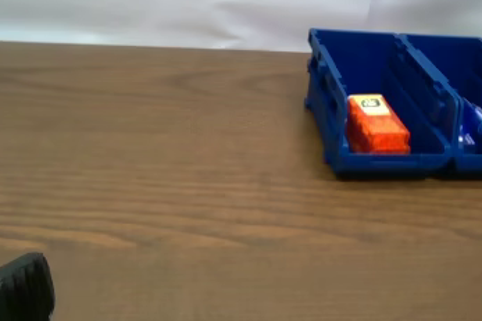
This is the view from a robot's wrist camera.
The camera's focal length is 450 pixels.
Tell me how much farther the gripper must advance to line up with the orange candy located at (375, 129).
A) 57.3 cm B) 27.9 cm

B) 27.9 cm

Check whether the orange candy located at (375, 129) lies right of the TCP.
A) Yes B) No

A) Yes

